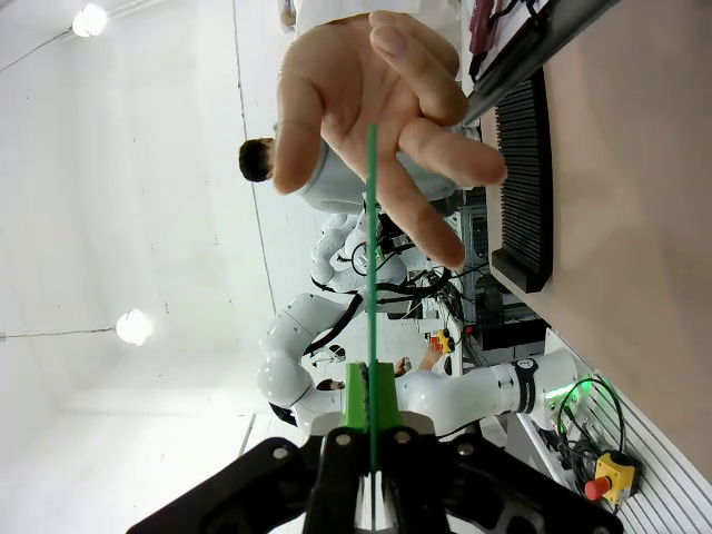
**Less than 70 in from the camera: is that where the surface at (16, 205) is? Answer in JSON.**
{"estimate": false}

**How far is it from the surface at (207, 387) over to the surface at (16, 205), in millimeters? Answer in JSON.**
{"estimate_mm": 3876}

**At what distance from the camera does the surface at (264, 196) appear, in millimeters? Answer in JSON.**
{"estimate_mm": 4894}

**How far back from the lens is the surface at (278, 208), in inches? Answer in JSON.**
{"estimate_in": 196}

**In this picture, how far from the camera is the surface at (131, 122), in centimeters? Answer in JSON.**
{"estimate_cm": 431}

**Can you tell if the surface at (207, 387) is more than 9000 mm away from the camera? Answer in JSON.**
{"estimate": false}

